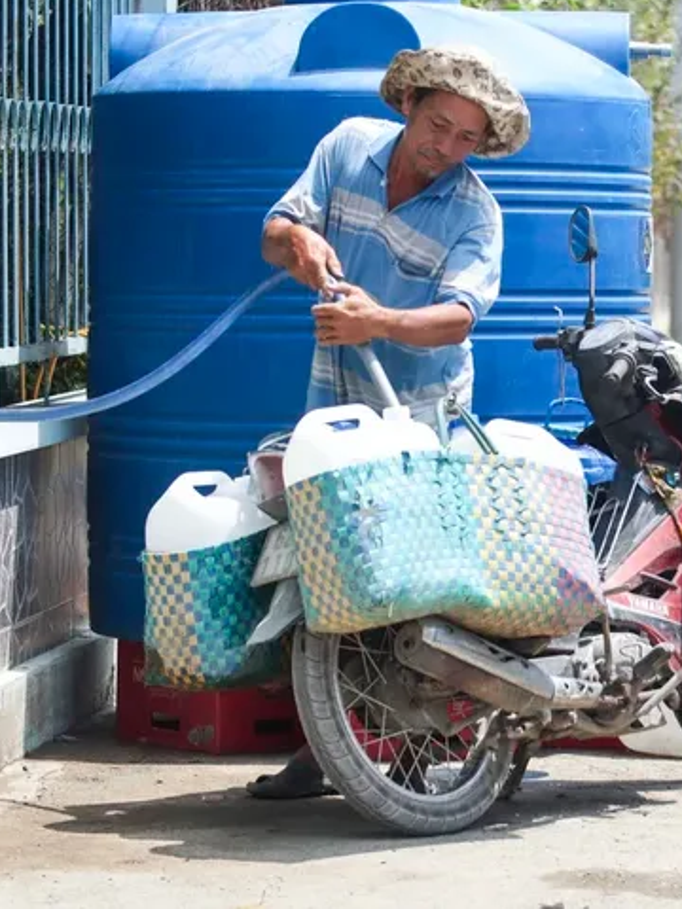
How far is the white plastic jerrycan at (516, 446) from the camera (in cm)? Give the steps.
Opposite edges: (450, 431), (580, 460)
Actual size: about 30.6 cm
Size in pixels = sqrt((580 - 450)^2 + (460 - 431)^2) = 133 px
Focal length: about 2280 px
Depth = focal length * actual size / size in pixels = 2280 * 30.6 / 133 = 524.6 cm
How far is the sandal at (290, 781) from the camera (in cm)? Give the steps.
Opposite edges: (246, 790), (335, 790)
Actual size: about 22.5 cm
Size in pixels = 335 - 246 = 89 px
Depth = focal length * actual size / size in pixels = 2280 * 22.5 / 89 = 576.4 cm
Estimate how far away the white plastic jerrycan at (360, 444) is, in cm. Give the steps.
Opposite edges: (283, 471), (436, 433)
Actual size: about 34.7 cm
Size in pixels = sqrt((436 - 283)^2 + (471 - 433)^2) = 158 px
Depth = focal length * actual size / size in pixels = 2280 * 34.7 / 158 = 500.7 cm
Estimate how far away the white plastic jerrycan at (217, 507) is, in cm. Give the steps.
Opposite edges: (144, 548), (275, 523)
Actual size: about 30.2 cm
Size in pixels = sqrt((275 - 144)^2 + (548 - 523)^2) = 133 px
Depth = focal length * actual size / size in pixels = 2280 * 30.2 / 133 = 517.7 cm
